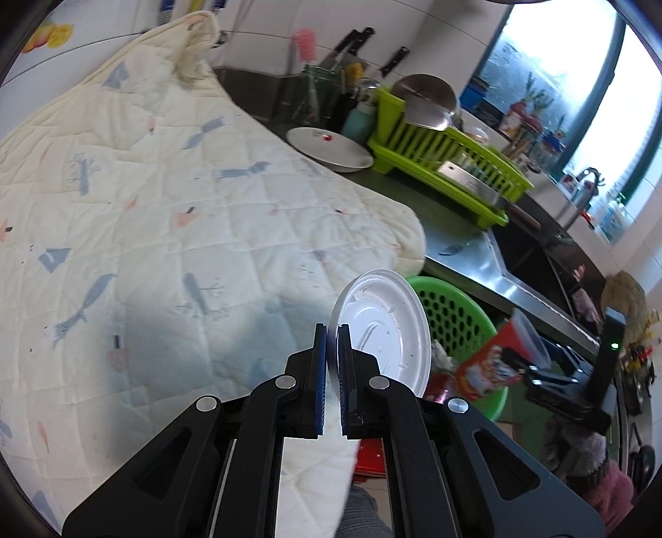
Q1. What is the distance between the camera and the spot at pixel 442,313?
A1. 43.7 cm

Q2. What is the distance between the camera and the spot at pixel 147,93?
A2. 21.7 cm

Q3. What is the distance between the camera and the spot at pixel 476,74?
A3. 54.1 cm

